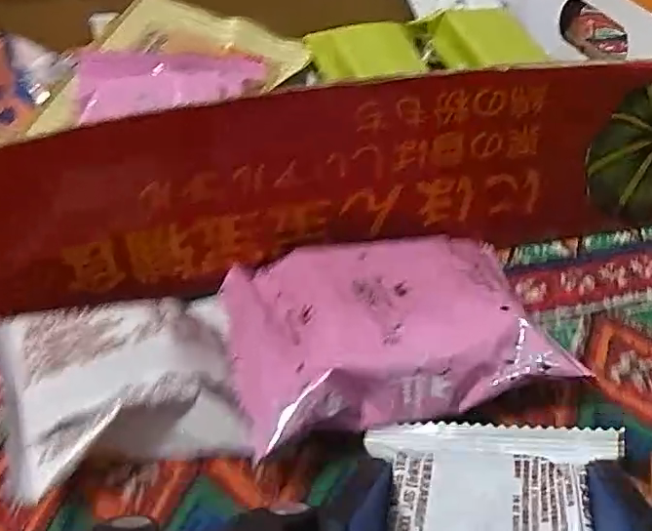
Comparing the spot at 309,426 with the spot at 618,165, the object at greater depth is the spot at 618,165.
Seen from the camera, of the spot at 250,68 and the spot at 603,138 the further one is the spot at 250,68.
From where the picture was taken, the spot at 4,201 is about 7.7in away.
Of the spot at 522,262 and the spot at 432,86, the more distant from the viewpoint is the spot at 522,262.
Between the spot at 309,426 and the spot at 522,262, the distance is 4.0in.
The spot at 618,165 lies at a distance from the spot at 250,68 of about 5.7in.
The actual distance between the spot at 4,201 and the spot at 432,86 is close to 5.0in.
